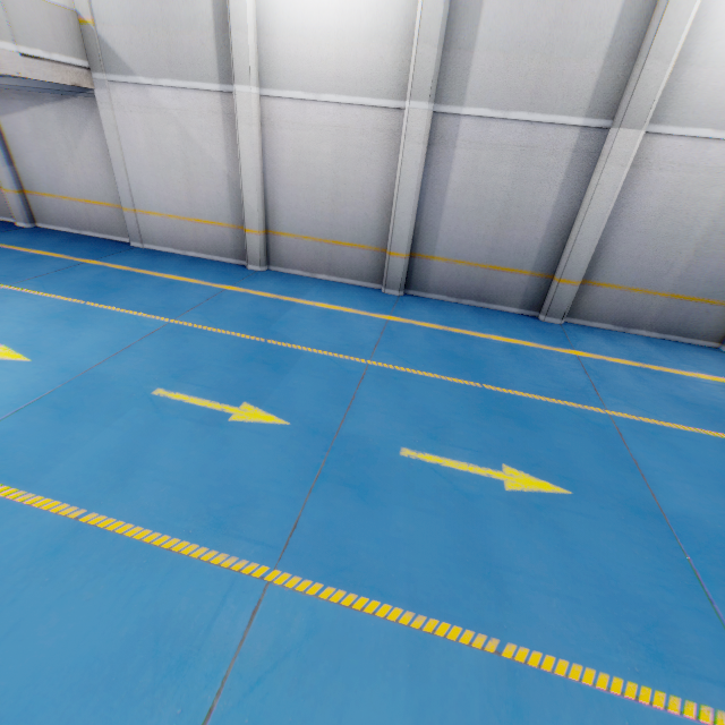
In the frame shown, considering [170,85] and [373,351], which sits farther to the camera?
[170,85]

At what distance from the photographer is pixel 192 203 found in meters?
9.81

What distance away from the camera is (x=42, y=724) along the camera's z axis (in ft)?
7.68

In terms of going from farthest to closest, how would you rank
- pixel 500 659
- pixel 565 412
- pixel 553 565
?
pixel 565 412, pixel 553 565, pixel 500 659

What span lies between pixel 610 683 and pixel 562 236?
26.0 ft

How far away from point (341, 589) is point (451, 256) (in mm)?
7690

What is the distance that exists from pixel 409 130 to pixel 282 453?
23.1 ft

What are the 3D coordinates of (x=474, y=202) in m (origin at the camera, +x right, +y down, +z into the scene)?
(2.52, -3.62, 8.19)

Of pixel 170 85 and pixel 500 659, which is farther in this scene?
pixel 170 85

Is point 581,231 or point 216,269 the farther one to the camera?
point 216,269

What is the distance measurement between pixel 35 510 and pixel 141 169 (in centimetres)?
940

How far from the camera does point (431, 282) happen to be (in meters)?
9.33

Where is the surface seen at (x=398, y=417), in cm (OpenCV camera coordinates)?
(52, 80, 528)

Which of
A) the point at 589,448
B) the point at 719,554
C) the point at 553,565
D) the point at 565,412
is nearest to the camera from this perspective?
the point at 553,565

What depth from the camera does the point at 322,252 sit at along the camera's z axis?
9.62 m

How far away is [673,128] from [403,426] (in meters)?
7.64

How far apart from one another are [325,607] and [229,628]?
77 cm

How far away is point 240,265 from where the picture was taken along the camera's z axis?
33.8 feet

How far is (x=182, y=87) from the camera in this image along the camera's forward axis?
8.46 meters

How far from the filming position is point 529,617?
3154 mm

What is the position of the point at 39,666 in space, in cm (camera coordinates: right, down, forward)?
(-230, 216, 258)

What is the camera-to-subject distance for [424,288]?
9438 millimetres

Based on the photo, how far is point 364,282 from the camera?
32.0ft
